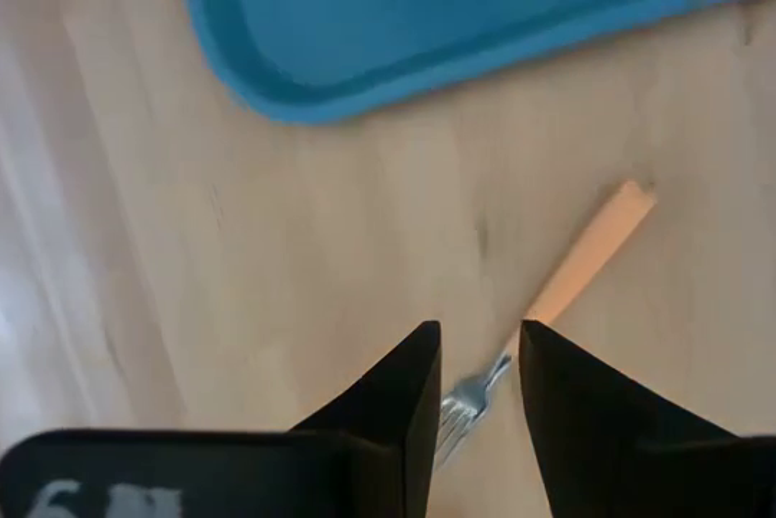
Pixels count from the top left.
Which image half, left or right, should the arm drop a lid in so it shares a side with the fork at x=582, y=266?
Right.
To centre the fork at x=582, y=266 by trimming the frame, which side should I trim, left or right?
Left.
